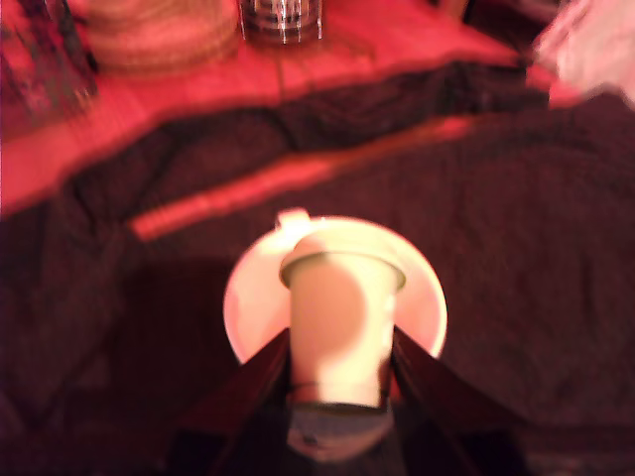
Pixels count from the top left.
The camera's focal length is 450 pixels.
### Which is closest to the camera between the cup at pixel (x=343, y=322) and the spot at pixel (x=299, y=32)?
the cup at pixel (x=343, y=322)

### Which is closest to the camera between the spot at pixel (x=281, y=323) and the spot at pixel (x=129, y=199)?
the spot at pixel (x=281, y=323)

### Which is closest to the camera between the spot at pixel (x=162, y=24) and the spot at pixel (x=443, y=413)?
the spot at pixel (x=443, y=413)

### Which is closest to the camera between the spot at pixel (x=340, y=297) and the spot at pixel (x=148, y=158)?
the spot at pixel (x=340, y=297)

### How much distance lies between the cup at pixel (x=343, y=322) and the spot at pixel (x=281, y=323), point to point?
approx. 90mm

